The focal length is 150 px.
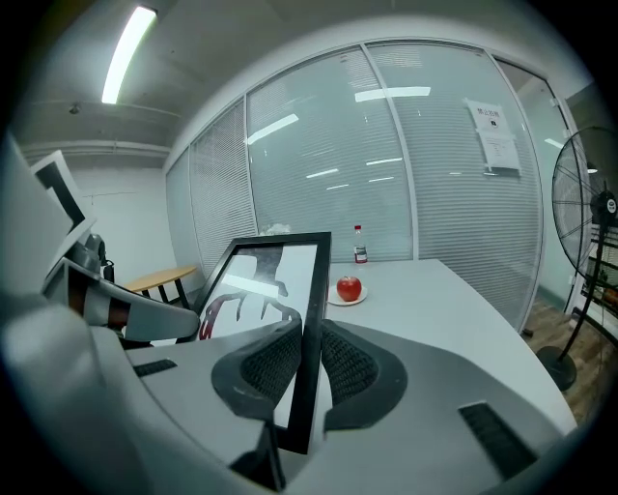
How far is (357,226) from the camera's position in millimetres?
708

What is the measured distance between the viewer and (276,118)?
884 millimetres

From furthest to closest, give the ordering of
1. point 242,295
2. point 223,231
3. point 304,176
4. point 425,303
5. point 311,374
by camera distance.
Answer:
point 223,231
point 304,176
point 425,303
point 242,295
point 311,374

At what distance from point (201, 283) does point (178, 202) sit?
4.101 ft

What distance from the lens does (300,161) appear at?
2.911 feet

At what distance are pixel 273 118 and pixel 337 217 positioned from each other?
92.7cm

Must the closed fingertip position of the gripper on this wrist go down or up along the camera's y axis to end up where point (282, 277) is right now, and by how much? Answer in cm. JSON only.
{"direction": "up", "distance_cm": 2.3}

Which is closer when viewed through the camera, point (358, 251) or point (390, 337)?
point (390, 337)

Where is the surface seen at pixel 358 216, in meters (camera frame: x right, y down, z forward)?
(0.280, -0.187, 0.821)

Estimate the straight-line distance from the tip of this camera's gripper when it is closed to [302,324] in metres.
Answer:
0.01

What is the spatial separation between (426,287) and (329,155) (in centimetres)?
85.8

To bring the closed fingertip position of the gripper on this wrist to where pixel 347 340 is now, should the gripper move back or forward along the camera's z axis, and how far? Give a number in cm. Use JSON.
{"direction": "back", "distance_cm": 3.3}

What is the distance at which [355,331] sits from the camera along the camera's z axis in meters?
0.08

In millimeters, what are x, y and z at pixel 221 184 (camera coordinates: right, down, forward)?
(-854, -612, 1209)

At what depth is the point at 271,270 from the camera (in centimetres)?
14.9

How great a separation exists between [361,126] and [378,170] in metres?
0.30

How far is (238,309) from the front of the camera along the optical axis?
0.13m

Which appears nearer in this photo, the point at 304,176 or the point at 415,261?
the point at 415,261

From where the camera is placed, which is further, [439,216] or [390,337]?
[439,216]

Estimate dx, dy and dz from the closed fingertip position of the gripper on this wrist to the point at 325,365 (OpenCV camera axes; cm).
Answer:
(1.8, 3.4, -1.6)

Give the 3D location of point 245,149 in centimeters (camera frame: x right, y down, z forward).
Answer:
(-54.5, -82.6, 102.9)

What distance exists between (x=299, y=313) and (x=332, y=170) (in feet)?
2.92

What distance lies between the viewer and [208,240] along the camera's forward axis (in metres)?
1.44

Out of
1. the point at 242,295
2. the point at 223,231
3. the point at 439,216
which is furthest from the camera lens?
the point at 223,231

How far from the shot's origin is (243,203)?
1.13 m

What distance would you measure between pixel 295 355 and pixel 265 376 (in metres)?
0.04

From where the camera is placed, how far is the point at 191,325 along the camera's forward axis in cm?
10.3
